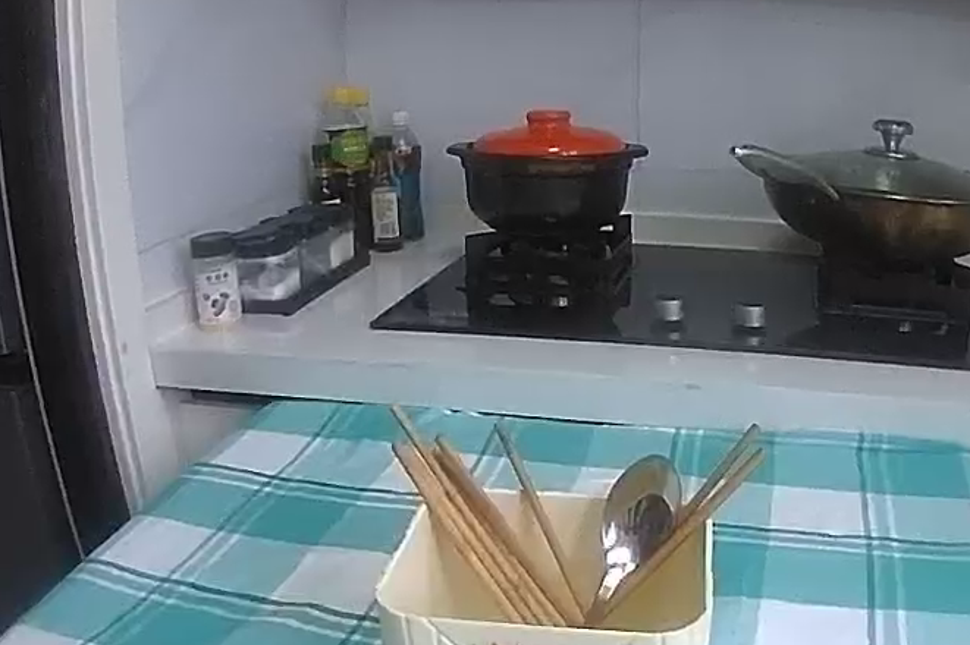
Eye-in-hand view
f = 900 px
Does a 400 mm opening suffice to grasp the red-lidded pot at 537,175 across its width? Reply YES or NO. YES.
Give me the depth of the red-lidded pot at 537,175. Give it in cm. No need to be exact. 101
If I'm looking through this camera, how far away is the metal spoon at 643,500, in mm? 476
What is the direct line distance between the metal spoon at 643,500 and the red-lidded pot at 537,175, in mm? 642
